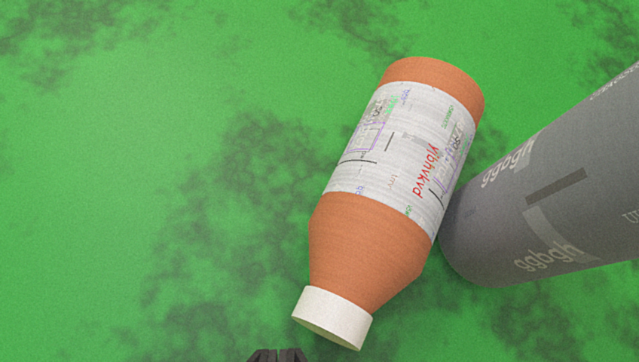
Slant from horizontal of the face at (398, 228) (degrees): 11
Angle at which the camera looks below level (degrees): 68
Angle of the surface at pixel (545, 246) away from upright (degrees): 0
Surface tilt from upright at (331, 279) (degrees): 49
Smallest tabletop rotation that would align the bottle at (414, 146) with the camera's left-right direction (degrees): 64
